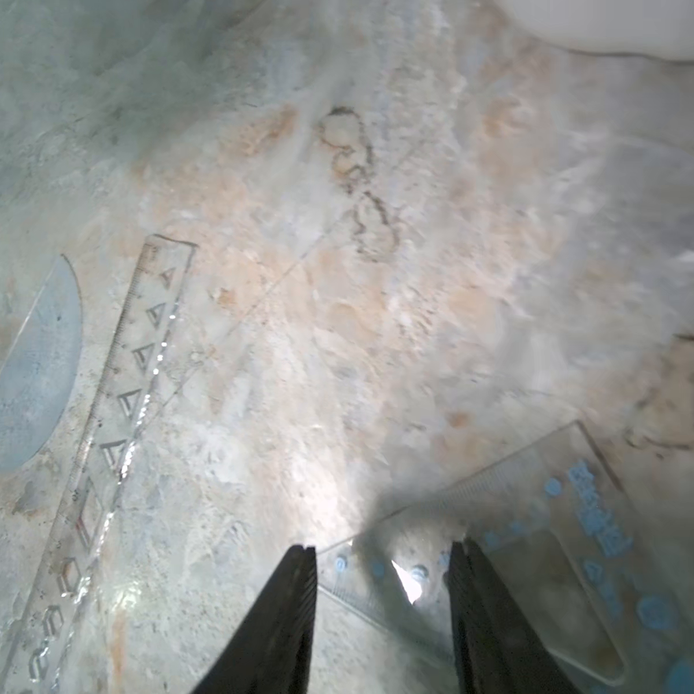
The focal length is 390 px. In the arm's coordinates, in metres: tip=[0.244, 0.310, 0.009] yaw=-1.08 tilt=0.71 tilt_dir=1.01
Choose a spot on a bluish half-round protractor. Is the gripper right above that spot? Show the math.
Bluish half-round protractor: at (26, 373)
Going straight down, the gripper lands at: (390, 552)
Gap right in the picture: about -0.193 m
Gap up in the picture: about 0.048 m
Picture right, in the arm's axes = (cos(yaw), sin(yaw)) = (cos(-1.08), sin(-1.08)) = (0.471, -0.882)
Picture up, in the arm's axes = (-sin(yaw), cos(yaw)) = (0.882, 0.471)
Move = gap right * picture right + gap up * picture up = -0.193 * (0.471, -0.882) + 0.048 * (0.882, 0.471) = (-0.049, 0.193) m
Goal = tip + move = (0.244, 0.310) + (-0.049, 0.193) = (0.195, 0.503) m
Distance to move = sqrt((-0.049)^2 + 0.193^2) = 0.199 m
Lined up (within 0.02 m)? 0.199 >= 0.02, so no
